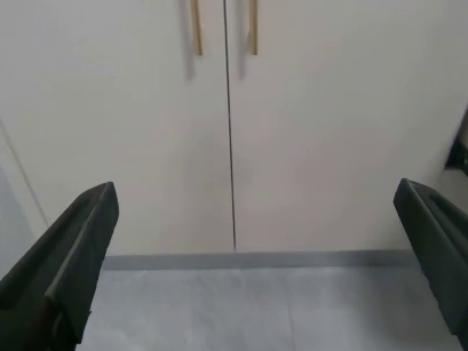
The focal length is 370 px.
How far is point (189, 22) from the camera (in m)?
0.544
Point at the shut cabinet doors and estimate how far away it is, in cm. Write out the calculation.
Pixel: (347, 114)
Opposite edges: (2, 126), (457, 126)
Size in pixels = 457 - 2 = 455 px
Actual size ≈ 80.8 cm
Distance from the camera = focal length × actual size / size in pixels = 370 × 80.8 / 455 = 65.7 cm
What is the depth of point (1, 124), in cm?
64.1
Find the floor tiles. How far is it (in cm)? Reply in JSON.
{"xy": [244, 332], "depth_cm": 84.4}
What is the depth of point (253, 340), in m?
0.828
